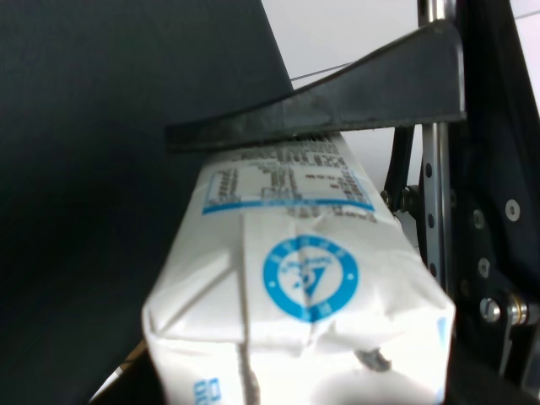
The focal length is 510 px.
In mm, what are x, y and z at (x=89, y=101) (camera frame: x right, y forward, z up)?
(-142, 409, 78)

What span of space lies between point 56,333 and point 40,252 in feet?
0.19

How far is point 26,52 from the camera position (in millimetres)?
366

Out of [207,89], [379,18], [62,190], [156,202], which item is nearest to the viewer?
[62,190]

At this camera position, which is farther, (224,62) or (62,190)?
(224,62)

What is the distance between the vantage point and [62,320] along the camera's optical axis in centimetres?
36.4

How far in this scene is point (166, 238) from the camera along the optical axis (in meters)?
0.47

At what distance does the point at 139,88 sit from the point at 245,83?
0.19 metres

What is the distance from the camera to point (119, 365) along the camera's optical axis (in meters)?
0.40

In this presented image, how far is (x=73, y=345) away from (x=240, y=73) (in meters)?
0.36

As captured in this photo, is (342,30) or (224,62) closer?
(224,62)

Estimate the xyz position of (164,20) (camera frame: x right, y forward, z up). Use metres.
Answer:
(-0.102, 0.504, 0.175)

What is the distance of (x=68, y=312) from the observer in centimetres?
37.0

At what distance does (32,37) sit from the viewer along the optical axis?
14.65 inches

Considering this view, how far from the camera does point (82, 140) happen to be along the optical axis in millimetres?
397

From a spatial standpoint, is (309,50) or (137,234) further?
(309,50)

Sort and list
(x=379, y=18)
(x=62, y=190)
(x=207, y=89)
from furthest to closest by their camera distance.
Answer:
(x=379, y=18)
(x=207, y=89)
(x=62, y=190)

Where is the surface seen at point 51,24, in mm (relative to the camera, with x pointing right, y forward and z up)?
(-163, 389, 132)

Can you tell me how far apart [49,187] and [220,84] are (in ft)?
0.85

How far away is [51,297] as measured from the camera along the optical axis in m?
0.36

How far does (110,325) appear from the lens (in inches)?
15.77

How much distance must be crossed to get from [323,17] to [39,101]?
17.45 inches

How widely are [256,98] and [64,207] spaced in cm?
32.2
